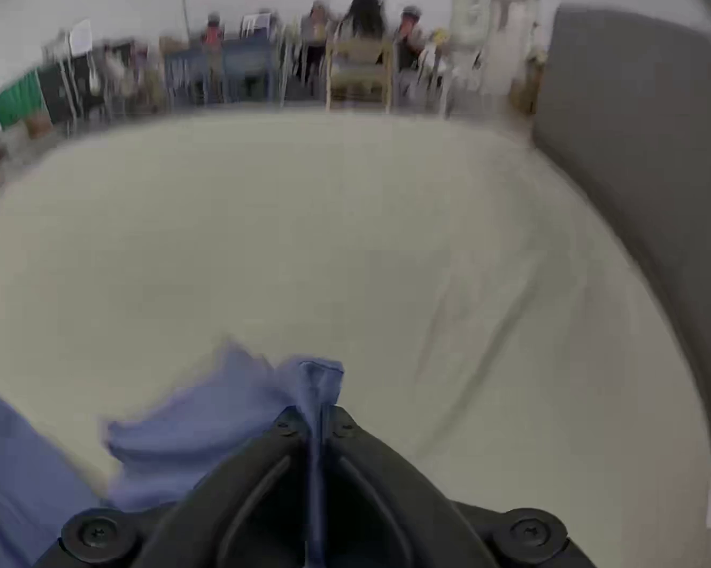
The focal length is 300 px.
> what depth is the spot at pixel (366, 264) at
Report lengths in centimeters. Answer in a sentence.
The distance between the lens and the spot at pixel (366, 264) is 39.3 centimeters.
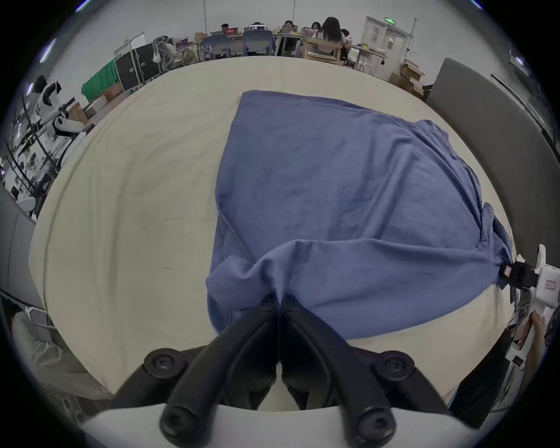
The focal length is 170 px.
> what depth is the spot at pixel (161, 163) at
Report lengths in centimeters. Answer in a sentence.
The distance between the lens and the spot at pixel (161, 163) is 19.4 centimeters.
